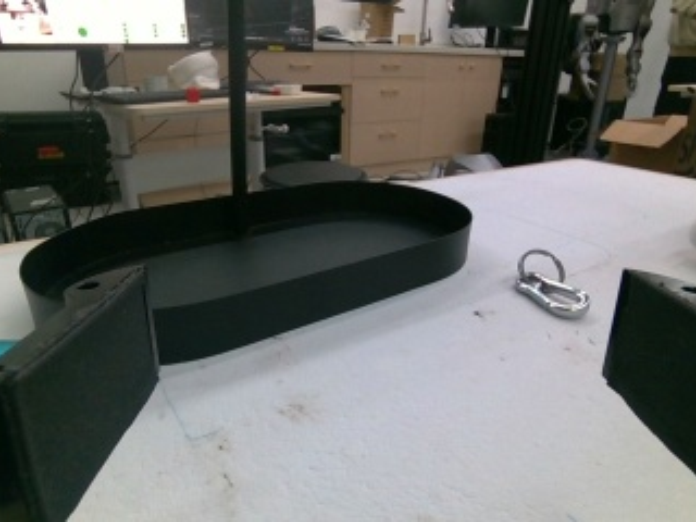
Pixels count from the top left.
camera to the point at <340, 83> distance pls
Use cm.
About 276.5 cm.
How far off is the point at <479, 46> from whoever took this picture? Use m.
About 3.347 m.
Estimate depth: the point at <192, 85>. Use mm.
About 1639 mm.
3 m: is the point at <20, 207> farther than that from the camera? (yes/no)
No.
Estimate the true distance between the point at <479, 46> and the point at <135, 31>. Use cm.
About 259.4 cm.
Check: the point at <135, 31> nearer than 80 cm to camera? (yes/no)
No.
